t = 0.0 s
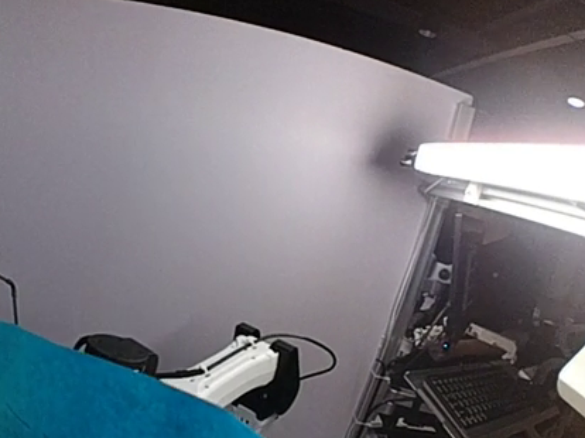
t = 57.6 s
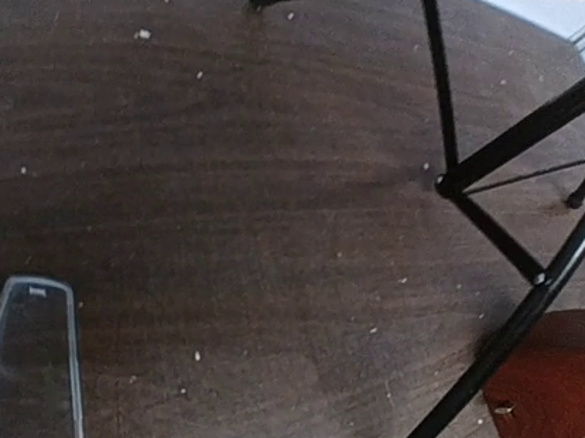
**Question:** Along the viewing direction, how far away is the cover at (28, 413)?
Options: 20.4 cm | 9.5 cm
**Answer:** 20.4 cm

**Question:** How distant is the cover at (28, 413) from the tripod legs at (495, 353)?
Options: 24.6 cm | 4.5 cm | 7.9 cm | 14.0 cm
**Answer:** 24.6 cm

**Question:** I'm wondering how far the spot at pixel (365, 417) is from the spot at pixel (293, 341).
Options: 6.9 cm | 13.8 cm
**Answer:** 6.9 cm

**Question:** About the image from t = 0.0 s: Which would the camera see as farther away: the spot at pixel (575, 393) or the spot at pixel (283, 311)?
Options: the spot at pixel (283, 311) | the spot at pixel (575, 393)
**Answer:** the spot at pixel (283, 311)

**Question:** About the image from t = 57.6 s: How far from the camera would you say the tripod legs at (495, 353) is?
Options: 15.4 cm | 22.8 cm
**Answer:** 22.8 cm

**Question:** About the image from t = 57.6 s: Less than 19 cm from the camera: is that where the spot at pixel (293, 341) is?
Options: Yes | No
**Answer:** No

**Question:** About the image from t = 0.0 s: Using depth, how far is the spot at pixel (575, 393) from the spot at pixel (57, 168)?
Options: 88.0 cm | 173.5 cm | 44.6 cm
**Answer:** 88.0 cm

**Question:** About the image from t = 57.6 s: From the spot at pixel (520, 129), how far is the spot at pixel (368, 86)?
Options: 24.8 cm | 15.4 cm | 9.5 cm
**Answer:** 15.4 cm

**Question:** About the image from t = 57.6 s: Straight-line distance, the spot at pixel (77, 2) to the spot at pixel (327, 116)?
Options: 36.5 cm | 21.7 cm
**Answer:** 21.7 cm

